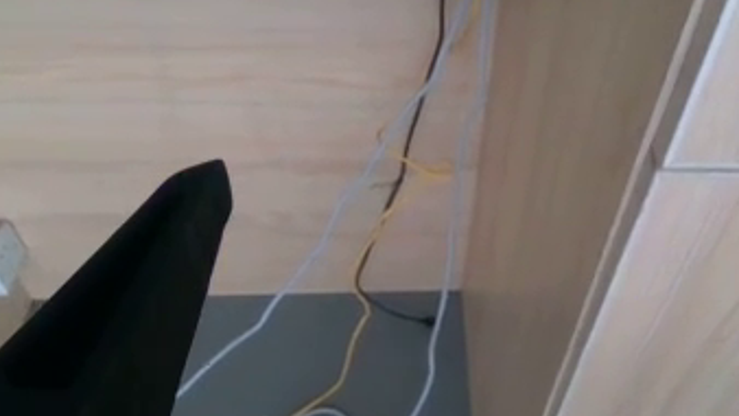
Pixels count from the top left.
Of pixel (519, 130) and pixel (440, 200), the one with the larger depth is pixel (440, 200).
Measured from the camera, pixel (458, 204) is 107.5 centimeters away.
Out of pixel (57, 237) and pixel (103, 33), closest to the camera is pixel (103, 33).
